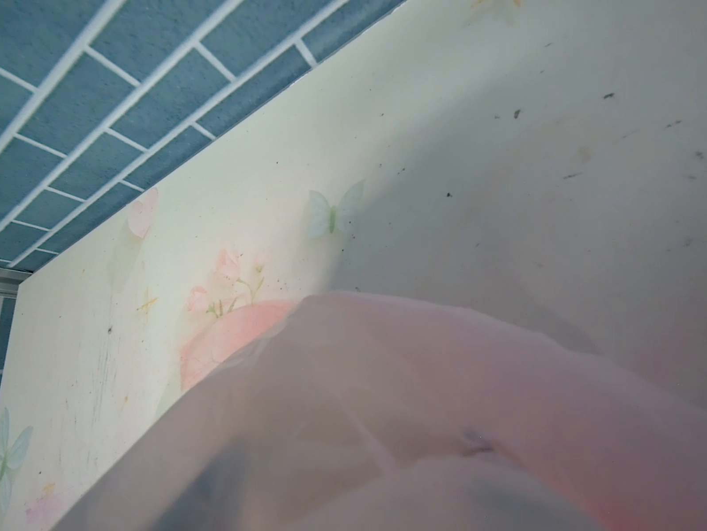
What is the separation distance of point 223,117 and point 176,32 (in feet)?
0.243

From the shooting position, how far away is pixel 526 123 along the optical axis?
14.6 centimetres

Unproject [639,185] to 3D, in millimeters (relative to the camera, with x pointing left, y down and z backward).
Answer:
(-112, -30, -120)

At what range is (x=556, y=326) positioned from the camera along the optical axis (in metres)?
0.121

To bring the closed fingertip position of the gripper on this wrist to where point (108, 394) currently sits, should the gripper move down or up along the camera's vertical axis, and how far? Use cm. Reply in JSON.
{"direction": "down", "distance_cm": 5.5}

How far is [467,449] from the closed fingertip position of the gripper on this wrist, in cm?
5.7

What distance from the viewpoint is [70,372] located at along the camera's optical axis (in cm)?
30.6

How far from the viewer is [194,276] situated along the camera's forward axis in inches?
9.48

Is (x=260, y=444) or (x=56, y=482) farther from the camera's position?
(x=56, y=482)

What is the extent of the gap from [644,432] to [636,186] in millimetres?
85

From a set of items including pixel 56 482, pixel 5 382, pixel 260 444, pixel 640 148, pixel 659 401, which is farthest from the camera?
pixel 5 382

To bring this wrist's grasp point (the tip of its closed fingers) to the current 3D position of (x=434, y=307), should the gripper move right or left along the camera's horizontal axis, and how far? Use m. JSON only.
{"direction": "right", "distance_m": 0.041}

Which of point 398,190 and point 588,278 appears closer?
point 588,278

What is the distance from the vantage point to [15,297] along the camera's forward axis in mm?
465

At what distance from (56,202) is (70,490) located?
0.289 m

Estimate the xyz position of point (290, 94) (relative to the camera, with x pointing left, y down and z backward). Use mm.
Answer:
(49, -123, -235)

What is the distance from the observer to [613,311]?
11.4cm

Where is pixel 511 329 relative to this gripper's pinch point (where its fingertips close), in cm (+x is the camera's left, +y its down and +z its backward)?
(-7.0, -2.8, -3.5)

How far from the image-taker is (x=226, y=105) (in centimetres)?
27.8

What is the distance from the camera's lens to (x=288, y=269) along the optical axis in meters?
0.195

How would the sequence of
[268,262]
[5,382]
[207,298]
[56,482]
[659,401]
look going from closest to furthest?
[659,401] < [268,262] < [207,298] < [56,482] < [5,382]

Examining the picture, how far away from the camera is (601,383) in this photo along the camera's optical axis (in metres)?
0.109

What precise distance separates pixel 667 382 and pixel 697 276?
36mm

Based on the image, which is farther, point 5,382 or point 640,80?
point 5,382

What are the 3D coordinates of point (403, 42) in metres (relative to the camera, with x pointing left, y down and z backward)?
(-0.031, -0.132, -0.194)

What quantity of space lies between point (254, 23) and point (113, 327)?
0.279 meters

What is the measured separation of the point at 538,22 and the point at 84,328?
447 mm
